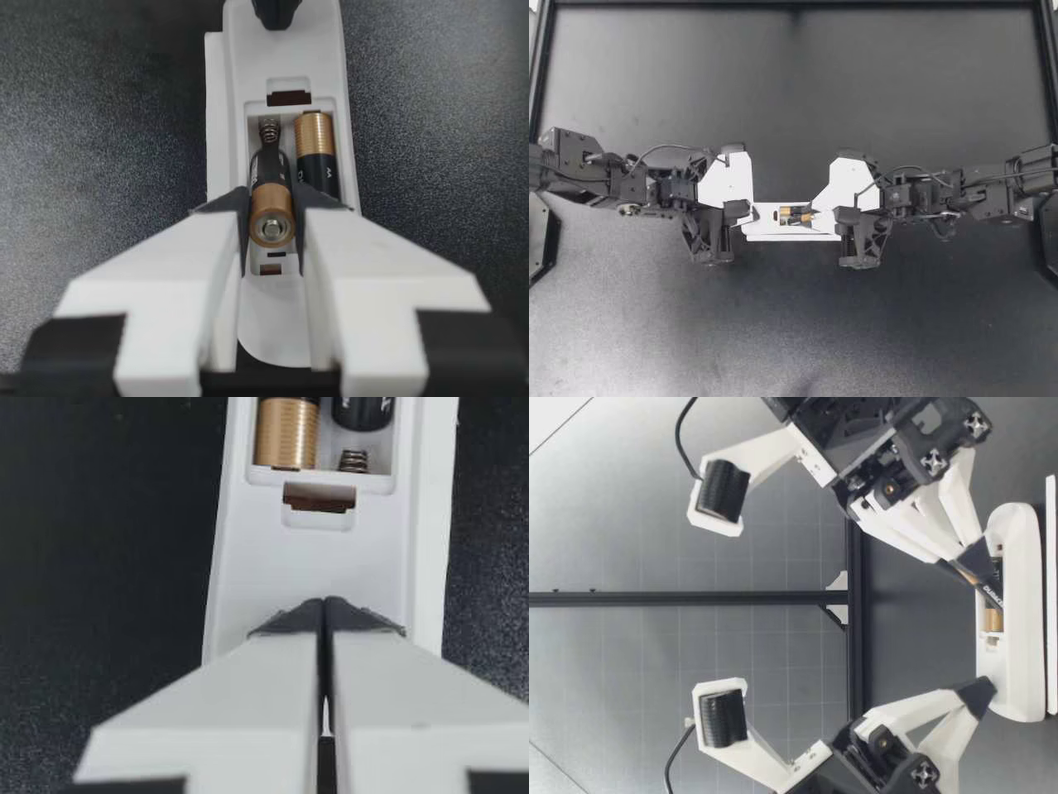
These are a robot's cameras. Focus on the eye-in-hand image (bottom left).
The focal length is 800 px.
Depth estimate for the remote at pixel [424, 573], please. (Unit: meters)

It's roughly 0.176m from the lens.

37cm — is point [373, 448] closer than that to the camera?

Yep.

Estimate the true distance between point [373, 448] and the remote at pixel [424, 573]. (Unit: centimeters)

Just about 3.1cm.

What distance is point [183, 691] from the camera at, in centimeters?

Depth: 7.9cm.

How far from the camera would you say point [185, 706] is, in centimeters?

It's roughly 7.5cm from the lens.

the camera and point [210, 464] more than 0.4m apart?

Nope.

